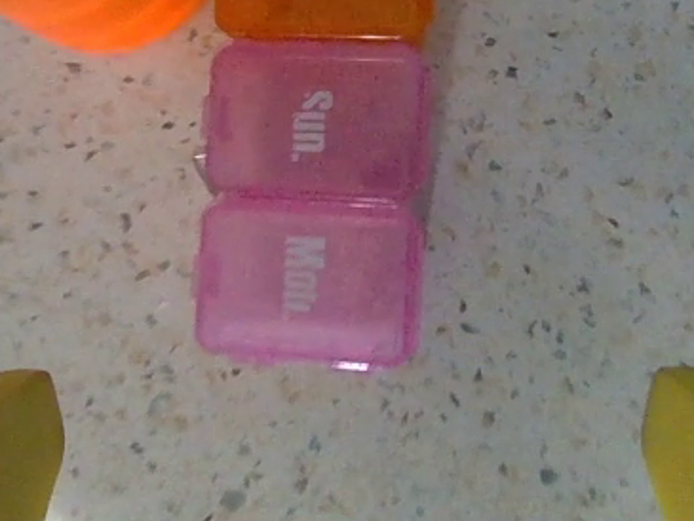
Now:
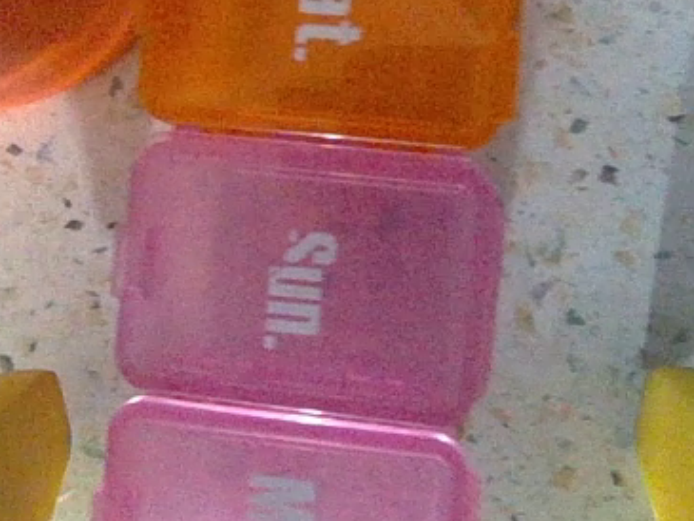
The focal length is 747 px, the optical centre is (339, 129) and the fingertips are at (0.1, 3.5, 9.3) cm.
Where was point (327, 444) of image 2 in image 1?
[330, 216]
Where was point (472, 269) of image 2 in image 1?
[412, 107]
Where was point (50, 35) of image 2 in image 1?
out of view
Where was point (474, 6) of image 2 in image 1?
out of view
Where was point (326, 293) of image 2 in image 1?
[327, 126]
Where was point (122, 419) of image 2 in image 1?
[209, 211]
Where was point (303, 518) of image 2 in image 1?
[317, 260]
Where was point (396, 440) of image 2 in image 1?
[370, 211]
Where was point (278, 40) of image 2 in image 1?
out of view
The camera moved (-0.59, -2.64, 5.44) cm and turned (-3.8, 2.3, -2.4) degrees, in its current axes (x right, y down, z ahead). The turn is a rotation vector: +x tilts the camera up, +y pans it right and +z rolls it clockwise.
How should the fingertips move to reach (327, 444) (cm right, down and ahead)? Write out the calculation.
In image 1: (330, 216)
Lens distortion: small
Corrected for the turn = (330, 216) rotated by (3.8, -2.3, 2.4) degrees = (298, 165)
Shift in y = 165 - 444 = -279 px
Pixels from centre = 165 - 129 = 36 px
Depth = (focal length * move down - pixels from centre * move ahead) / shift = (747 * (-2.64) - 36 * 5.44) / (-279) = (-1972.08 - 195.84) / (-279) = -2167.92 / (-279) = 7.8 cm
Right of the camera = (x - centre x) * depth / focal length = (327 - 339) * 7.8 / 747 = -0.1 cm
Down from the camera = (y - centre y) * depth / focal length = (444 - 129) * 7.8 / 747 = 3.3 cm
Offset = (right, down, depth) - fingertips = (-0.1, 3.3, 7.8) - (0.1, 3.5, 9.3) = (-0.2, -0.2, -1.5) cm
Would the fingertips close on that exact spot? yes
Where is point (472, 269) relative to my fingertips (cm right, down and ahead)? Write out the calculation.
In image 1: (412, 107)
Lens distortion: small
Corrected for the turn = (412, 107) rotated by (3.8, -2.3, 2.4) degrees = (384, 60)
Shift in y = 60 - 269 = -209 px
Pixels from centre = 60 - 129 = -69 px
Depth = (focal length * move down - pixels from centre * move ahead) / shift = (747 * (-2.64) - (-69) * 5.44) / (-209) = (-1972.08 - (-375.36)) / (-209) = -1596.72 / (-209) = 7.6 cm
Right of the camera = (x - centre x) * depth / focal length = (472 - 339) * 7.6 / 747 = 1.4 cm
Down from the camera = (y - centre y) * depth / focal length = (269 - 129) * 7.6 / 747 = 1.4 cm
Offset = (right, down, depth) - fingertips = (1.4, 1.4, 7.6) - (0.1, 3.5, 9.3) = (1.3, -2.1, -1.7) cm
Would the fingertips close on that exact spot? no
